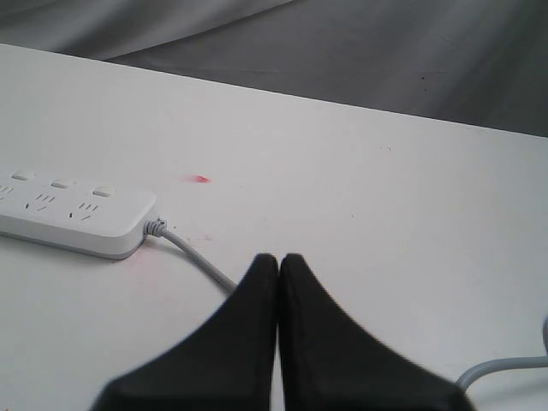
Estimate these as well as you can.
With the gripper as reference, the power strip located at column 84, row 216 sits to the left.
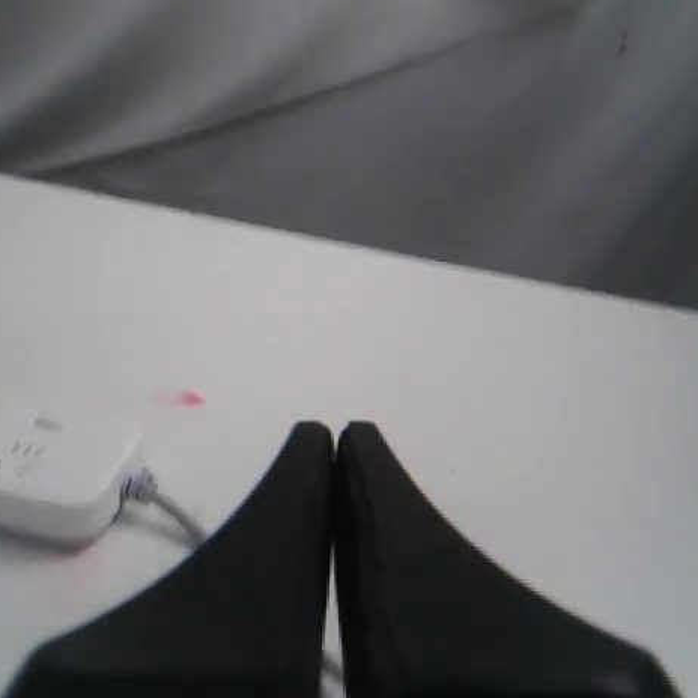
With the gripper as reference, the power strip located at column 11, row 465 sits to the left.
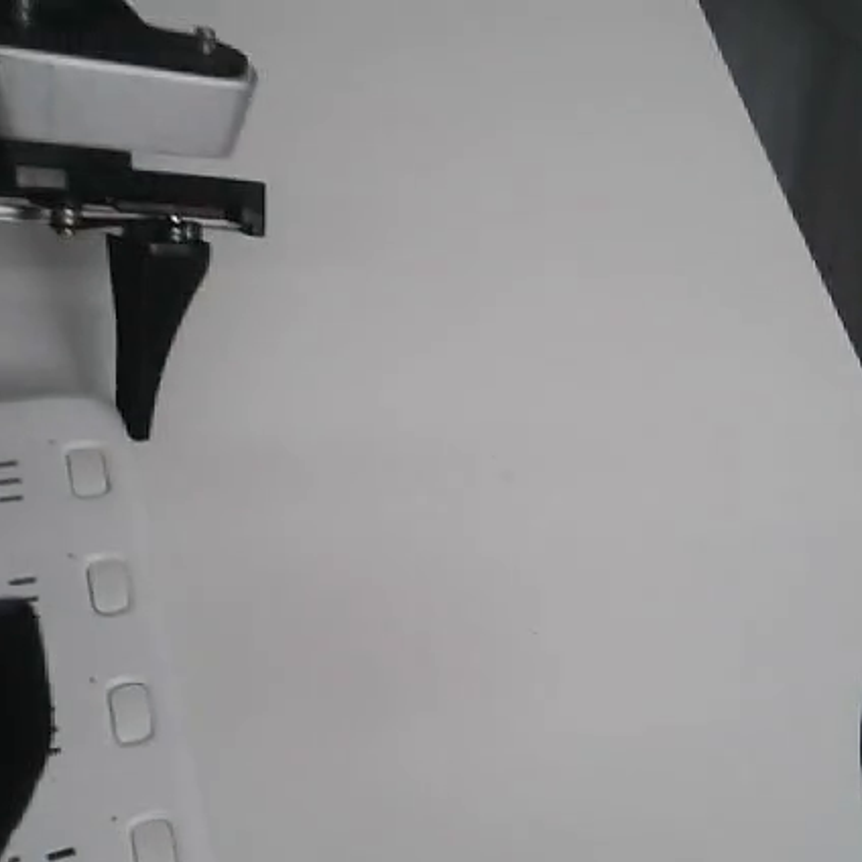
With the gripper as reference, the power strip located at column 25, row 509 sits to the left.
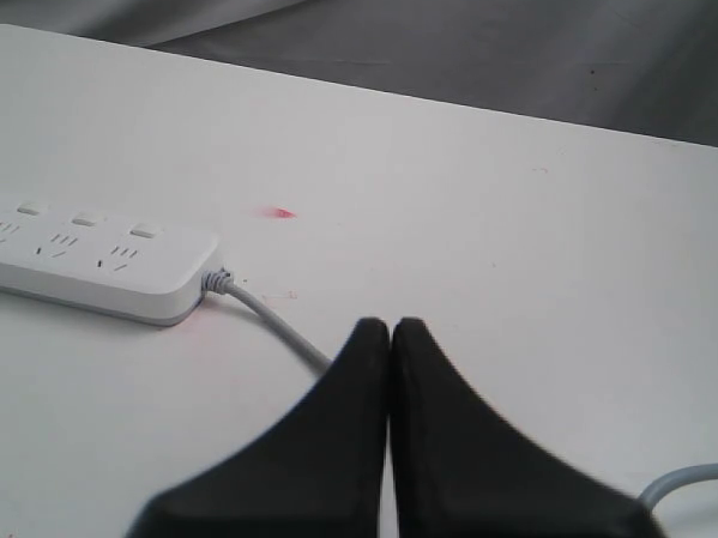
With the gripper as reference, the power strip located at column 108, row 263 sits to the left.
